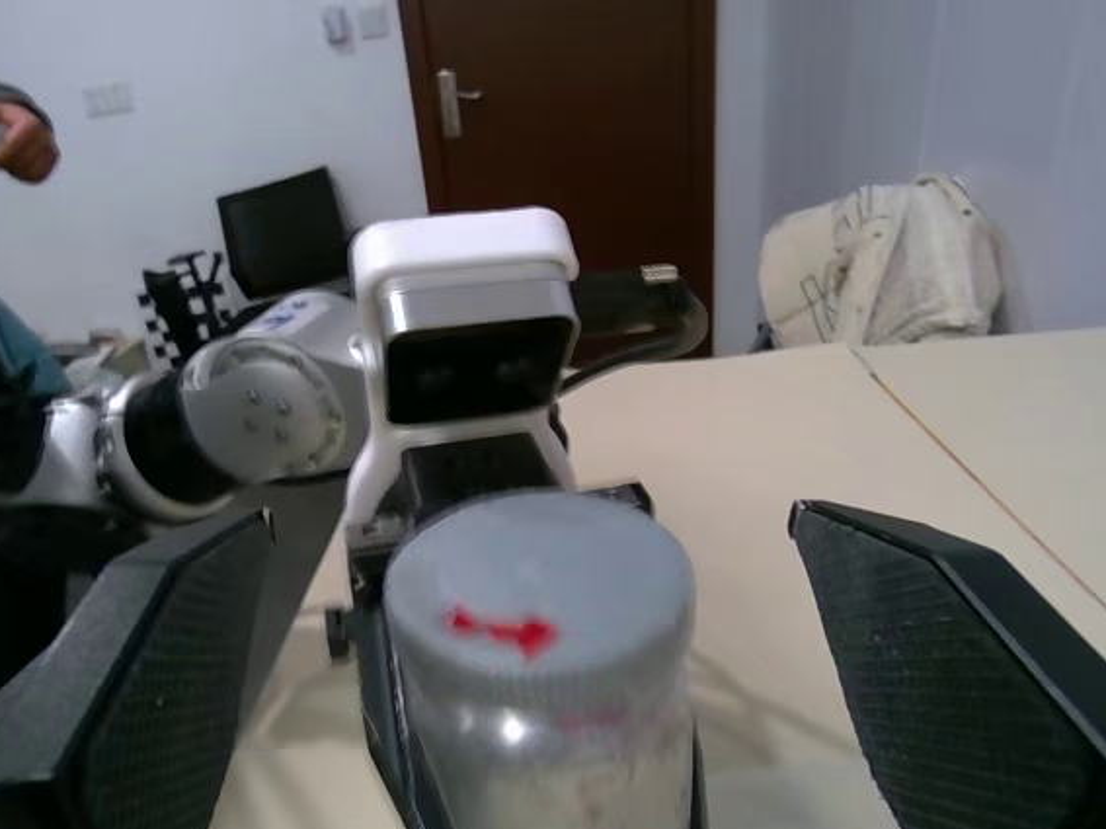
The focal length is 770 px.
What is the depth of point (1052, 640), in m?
0.064
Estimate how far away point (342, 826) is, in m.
0.300
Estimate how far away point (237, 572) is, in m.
0.087
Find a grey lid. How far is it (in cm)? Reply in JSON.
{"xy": [576, 574], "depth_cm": 10.2}
